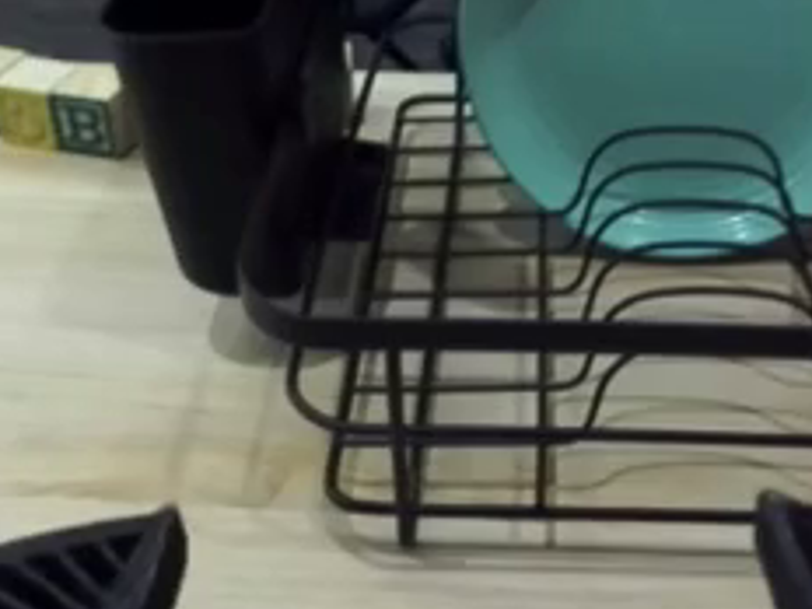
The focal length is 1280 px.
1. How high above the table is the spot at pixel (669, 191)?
approximately 2.5 cm
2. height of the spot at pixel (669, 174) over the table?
approximately 3.1 cm
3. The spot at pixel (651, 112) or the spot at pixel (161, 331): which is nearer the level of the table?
the spot at pixel (161, 331)
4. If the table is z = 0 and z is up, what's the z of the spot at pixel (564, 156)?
approximately 3.9 cm
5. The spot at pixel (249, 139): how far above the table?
approximately 9.5 cm
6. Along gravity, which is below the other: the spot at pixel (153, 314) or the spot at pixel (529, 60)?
the spot at pixel (153, 314)
